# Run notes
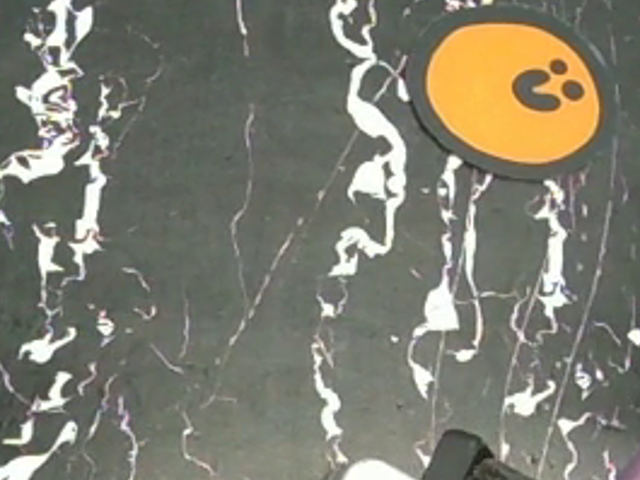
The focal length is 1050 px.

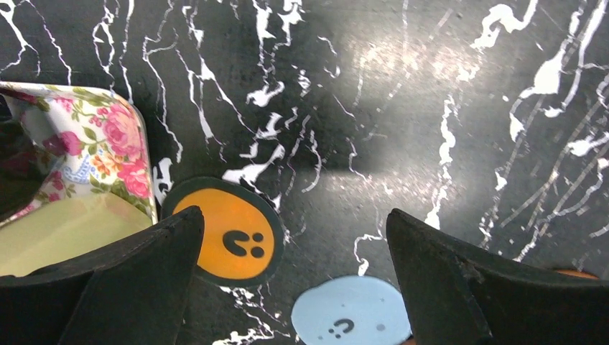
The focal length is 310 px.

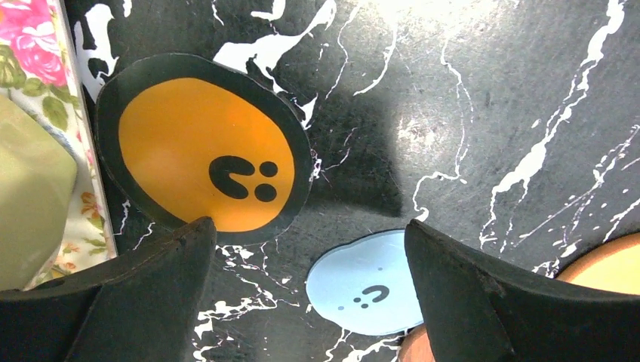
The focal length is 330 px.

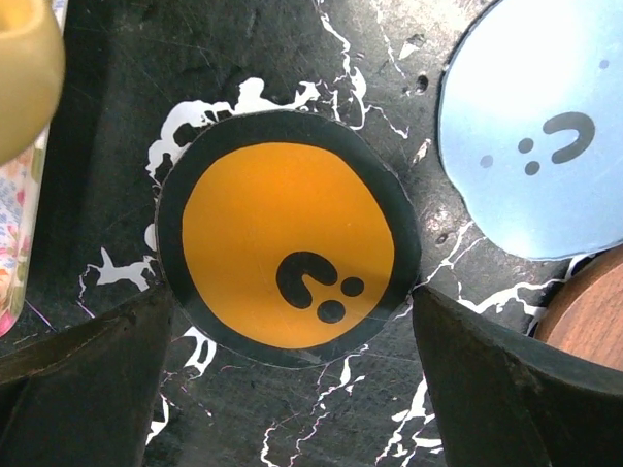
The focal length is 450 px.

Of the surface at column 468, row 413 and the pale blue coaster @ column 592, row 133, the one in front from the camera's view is the surface at column 468, row 413.
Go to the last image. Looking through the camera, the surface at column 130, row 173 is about 0.129 m away.
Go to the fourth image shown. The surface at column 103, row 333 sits 0.096 m from the camera.
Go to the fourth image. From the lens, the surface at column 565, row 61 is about 0.118 m away.
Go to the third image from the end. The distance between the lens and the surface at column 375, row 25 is 0.164 m.
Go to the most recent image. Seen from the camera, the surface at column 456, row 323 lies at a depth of 0.110 m.
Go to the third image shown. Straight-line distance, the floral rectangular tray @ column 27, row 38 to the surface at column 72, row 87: 0.018 m.
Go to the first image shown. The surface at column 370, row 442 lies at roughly 0.404 m from the camera.
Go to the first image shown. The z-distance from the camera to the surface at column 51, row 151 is 0.424 m.
